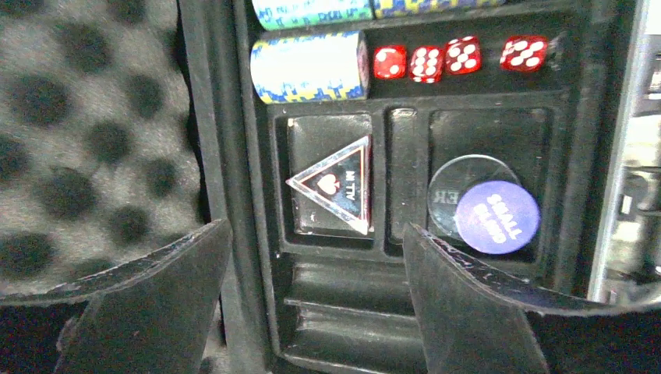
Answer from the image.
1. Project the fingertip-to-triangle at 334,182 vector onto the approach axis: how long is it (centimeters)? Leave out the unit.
7.4
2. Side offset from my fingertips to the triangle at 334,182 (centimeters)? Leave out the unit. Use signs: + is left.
-0.8
